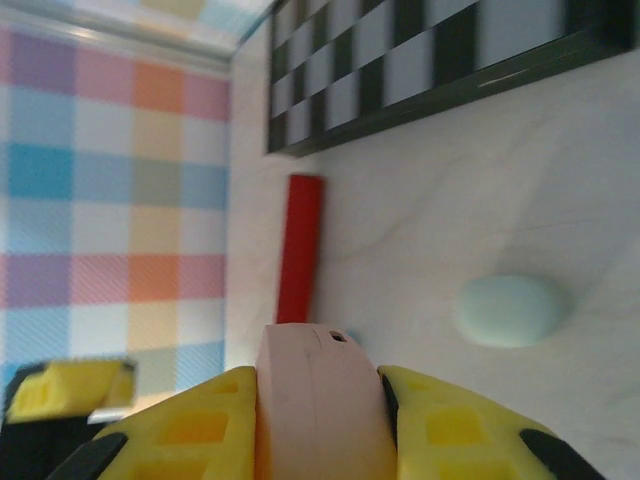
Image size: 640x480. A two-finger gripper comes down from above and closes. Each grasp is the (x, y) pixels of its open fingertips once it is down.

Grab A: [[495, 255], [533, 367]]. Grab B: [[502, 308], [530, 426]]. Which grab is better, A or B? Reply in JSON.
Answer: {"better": "A", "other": "finger_hits_object"}

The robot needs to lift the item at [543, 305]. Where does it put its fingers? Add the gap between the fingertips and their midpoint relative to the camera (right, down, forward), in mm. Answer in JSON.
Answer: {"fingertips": [[505, 257], [524, 362]], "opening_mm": 62, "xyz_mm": [120, 40, 235]}

